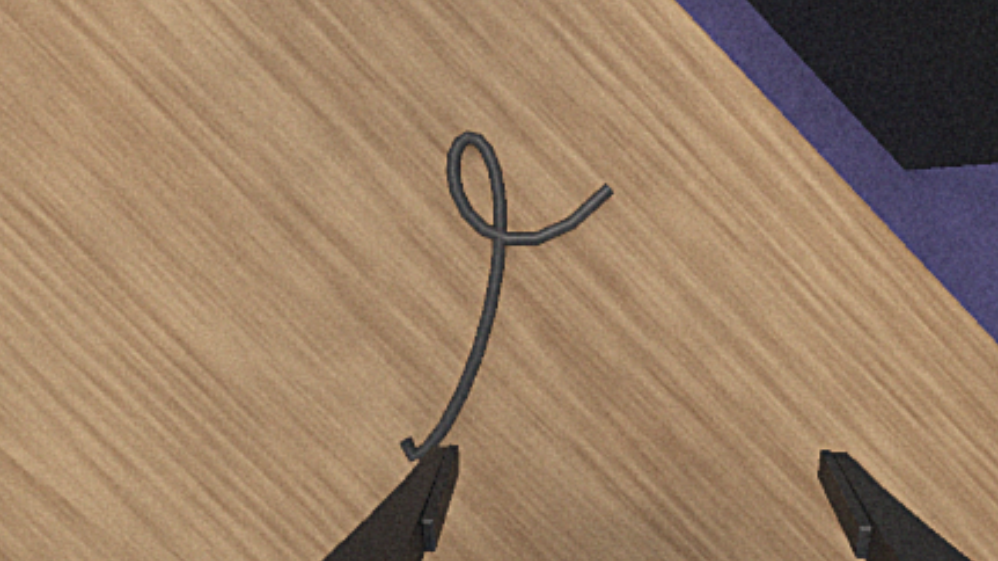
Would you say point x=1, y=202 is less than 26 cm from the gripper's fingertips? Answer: no
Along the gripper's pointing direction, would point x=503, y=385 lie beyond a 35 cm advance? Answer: no
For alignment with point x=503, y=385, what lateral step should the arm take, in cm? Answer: left: 5.4 cm
